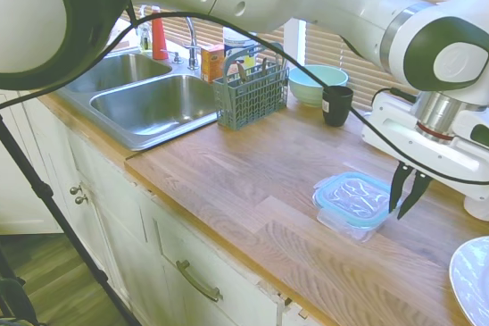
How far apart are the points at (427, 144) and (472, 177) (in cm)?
7.0
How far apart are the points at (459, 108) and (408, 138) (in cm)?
9.2
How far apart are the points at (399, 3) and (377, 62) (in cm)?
7.3
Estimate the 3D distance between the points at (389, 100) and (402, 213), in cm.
18.2
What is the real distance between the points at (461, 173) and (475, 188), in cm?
2.4
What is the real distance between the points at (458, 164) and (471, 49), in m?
0.173
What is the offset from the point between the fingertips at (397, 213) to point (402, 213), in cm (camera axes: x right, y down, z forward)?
0.2, -0.4, -1.8
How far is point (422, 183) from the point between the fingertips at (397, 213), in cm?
7.8
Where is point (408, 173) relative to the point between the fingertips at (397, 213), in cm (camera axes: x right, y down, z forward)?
0.1, -7.0, -4.0
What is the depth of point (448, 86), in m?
0.393
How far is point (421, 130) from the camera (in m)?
0.502
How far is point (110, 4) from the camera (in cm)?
22.8
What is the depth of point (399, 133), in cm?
52.3
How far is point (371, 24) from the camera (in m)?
0.433
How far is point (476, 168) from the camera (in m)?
0.464
